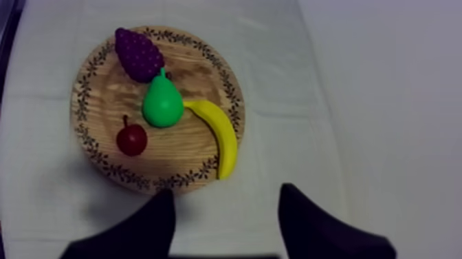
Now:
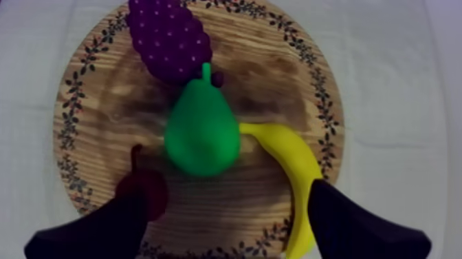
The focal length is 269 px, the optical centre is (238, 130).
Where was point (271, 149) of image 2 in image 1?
[201, 113]
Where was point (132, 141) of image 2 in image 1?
[121, 115]
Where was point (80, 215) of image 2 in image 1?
[90, 160]
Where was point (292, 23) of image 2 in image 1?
[207, 45]
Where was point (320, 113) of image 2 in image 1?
[227, 94]
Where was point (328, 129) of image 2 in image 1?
[234, 103]
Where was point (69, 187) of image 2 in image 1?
[83, 143]
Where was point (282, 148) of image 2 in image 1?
[207, 111]
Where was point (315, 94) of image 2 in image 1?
[223, 84]
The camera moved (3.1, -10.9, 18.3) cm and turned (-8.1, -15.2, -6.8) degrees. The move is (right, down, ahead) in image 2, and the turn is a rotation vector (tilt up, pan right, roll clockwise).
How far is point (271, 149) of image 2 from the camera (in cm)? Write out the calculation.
In image 1: (201, 113)
Lens distortion: small
Without the rotation = (201, 113) rotated by (8.1, 15.2, 6.8) degrees = (277, 74)
Disparity in y = 74 - 149 = -75 px
Pixels from centre = 74 - 130 = -56 px
Depth = (focal length * move down - pixels from centre * move ahead) / disparity = (269 * (-10.9) - (-56) * 18.3) / (-75) = (-2932.1 - (-1024.8)) / (-75) = -1907.3 / (-75) = 25.4 cm
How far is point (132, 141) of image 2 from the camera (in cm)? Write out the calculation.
In image 1: (121, 115)
Lens distortion: too large to triangulate
Depth ~ 23.7 cm
